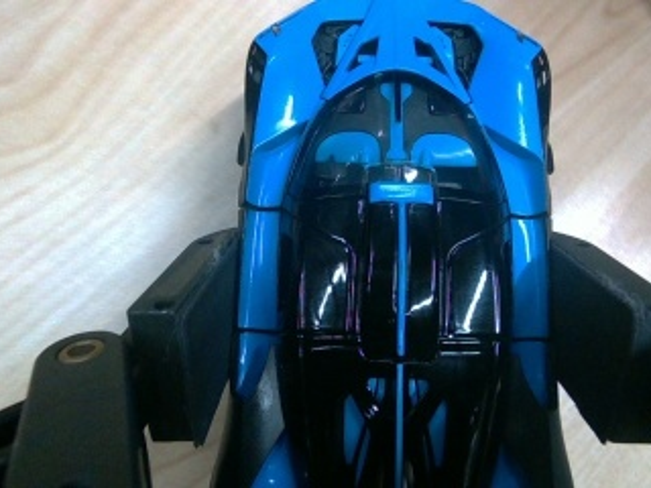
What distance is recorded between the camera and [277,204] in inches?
3.39

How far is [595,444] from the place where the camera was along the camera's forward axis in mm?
125

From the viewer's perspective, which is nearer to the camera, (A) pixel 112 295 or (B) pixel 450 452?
(B) pixel 450 452

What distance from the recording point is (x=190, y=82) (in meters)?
0.149

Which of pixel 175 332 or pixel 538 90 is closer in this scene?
pixel 175 332

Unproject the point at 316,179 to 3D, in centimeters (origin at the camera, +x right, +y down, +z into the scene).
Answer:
(-0.2, -1.2, 8.5)

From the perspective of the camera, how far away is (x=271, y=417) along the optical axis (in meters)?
0.079

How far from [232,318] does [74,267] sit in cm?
7.7

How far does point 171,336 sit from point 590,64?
167mm

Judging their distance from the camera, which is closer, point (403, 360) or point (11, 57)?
point (403, 360)

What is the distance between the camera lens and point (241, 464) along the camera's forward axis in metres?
0.077

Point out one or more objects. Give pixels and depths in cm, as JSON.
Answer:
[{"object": "blue toy car", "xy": [391, 253], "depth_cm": 7.9}]

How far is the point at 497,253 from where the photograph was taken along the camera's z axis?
81mm

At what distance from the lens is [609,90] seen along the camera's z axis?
152 millimetres

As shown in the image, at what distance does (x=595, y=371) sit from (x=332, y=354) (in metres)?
0.045

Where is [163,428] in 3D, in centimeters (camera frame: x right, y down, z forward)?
(-2.6, 2.9, 7.1)

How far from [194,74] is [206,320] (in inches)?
4.14

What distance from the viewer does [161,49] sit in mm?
152
